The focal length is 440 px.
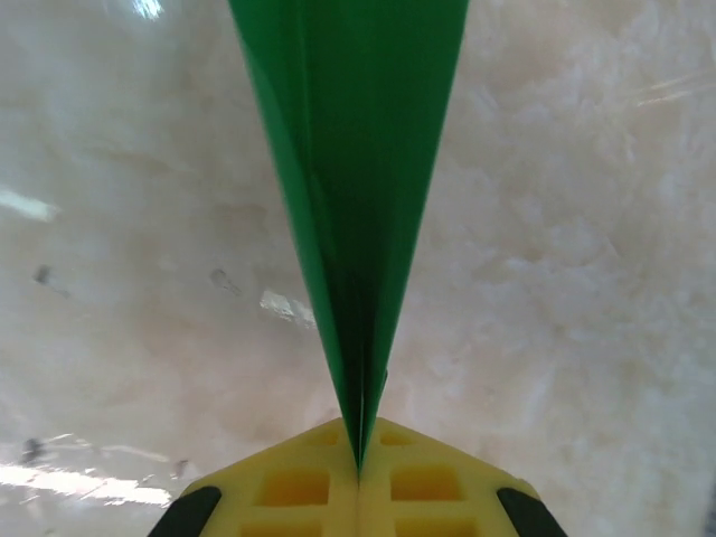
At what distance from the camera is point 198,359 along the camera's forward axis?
0.159 meters

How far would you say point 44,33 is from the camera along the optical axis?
12.8cm

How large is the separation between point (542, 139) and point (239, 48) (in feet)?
0.533

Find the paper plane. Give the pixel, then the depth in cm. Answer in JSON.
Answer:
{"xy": [358, 167], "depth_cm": 18.3}

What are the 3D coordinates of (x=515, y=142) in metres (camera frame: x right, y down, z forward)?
(0.081, -0.068, 0.226)

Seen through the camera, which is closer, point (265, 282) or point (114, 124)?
point (114, 124)

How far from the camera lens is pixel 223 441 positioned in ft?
0.546

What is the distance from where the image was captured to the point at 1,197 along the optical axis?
127 mm

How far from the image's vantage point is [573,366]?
270 mm

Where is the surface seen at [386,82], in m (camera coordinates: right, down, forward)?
(0.012, -0.081, 0.187)

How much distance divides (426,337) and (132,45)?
163mm

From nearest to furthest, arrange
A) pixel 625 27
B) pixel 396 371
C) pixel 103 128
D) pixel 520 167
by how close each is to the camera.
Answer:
1. pixel 103 128
2. pixel 396 371
3. pixel 520 167
4. pixel 625 27

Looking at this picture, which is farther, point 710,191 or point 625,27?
point 710,191

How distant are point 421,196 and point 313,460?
0.150 metres

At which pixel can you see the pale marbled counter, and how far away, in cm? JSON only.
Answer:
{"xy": [583, 281], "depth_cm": 26.7}

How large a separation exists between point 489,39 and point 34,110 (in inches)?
7.51

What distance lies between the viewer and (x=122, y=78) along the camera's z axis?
139 mm

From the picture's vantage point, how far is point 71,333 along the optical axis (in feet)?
0.455

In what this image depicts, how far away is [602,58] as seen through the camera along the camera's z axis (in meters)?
0.255
